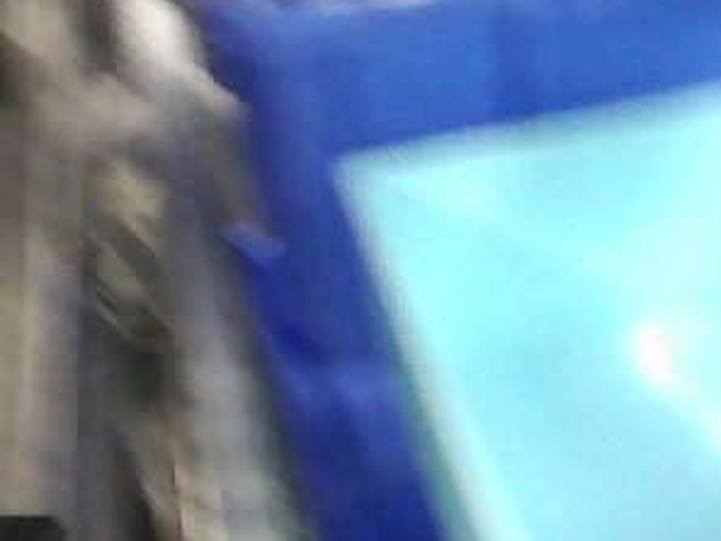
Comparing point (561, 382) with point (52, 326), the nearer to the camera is point (561, 382).
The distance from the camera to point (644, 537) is 0.412 m.
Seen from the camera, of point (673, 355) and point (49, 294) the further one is point (49, 294).
